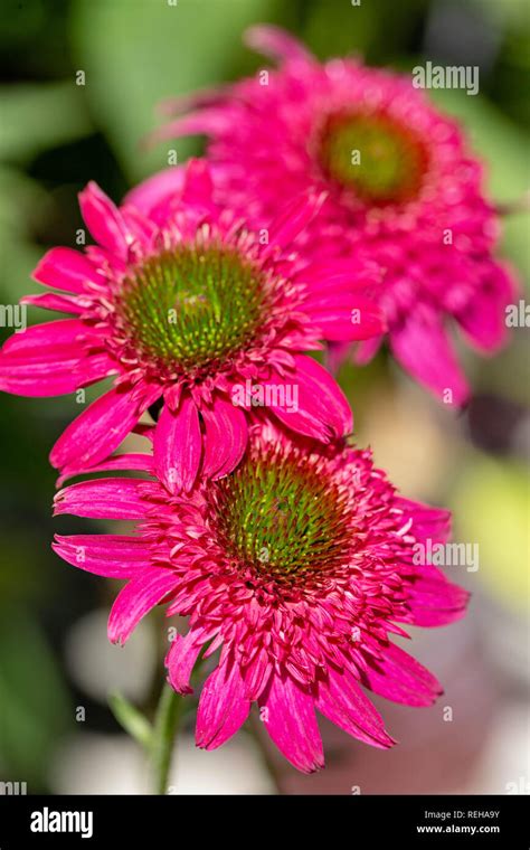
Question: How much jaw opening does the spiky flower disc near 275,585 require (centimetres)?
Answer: 7.7

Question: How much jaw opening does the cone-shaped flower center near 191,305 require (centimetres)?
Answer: 2.8

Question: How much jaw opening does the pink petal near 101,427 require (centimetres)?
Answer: 0.9

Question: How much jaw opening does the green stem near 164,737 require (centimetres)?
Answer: 0.4

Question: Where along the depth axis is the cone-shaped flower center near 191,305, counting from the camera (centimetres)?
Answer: 25.4

